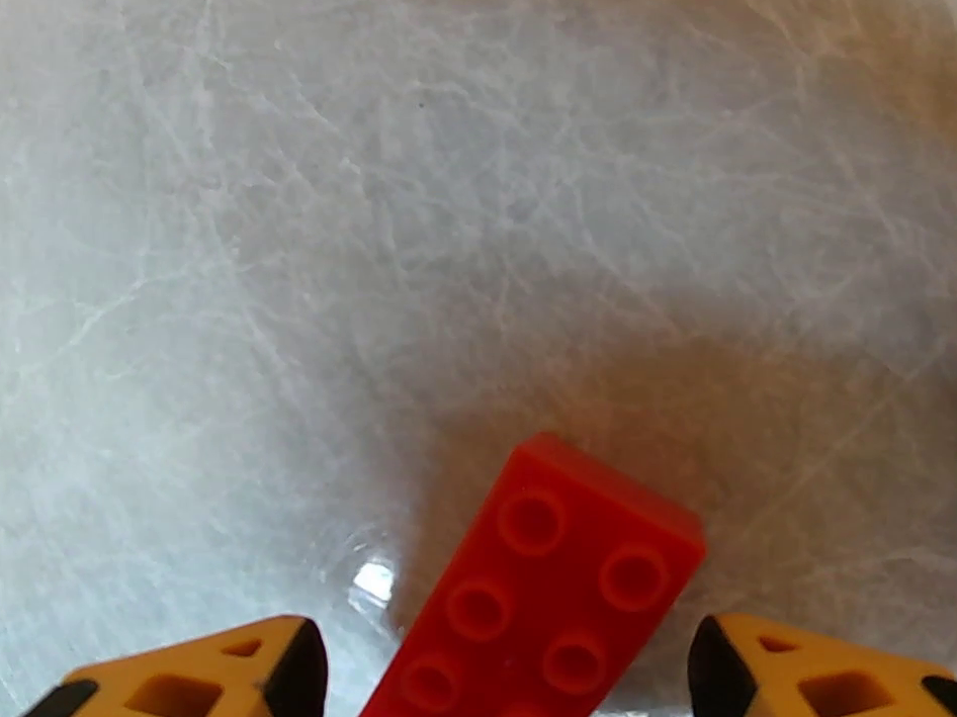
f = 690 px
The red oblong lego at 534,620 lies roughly 0.5 centimetres from the fingertips.
